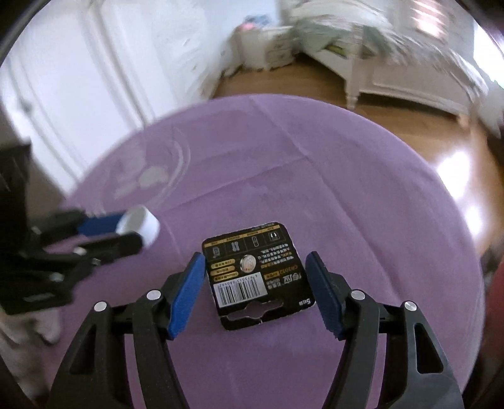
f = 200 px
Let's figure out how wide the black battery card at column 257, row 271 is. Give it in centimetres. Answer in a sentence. The span of the black battery card at column 257, row 271 from edge to edge is 5.8 centimetres.
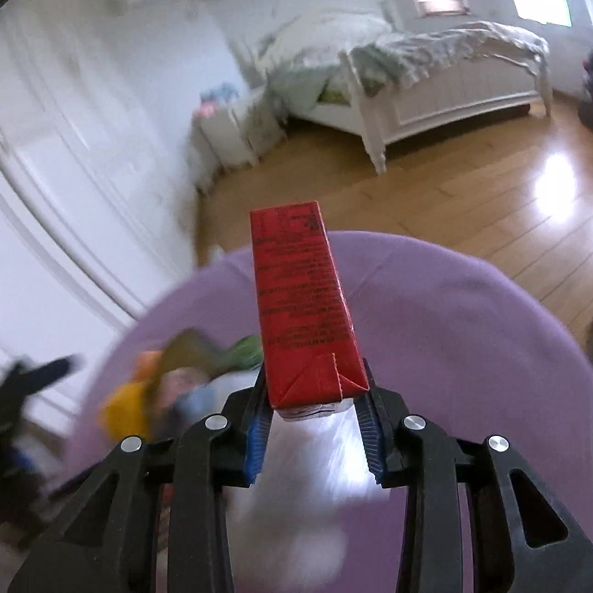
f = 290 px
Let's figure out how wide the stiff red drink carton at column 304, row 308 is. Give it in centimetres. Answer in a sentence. The span of the stiff red drink carton at column 304, row 308 from edge to edge is 3.2 centimetres.
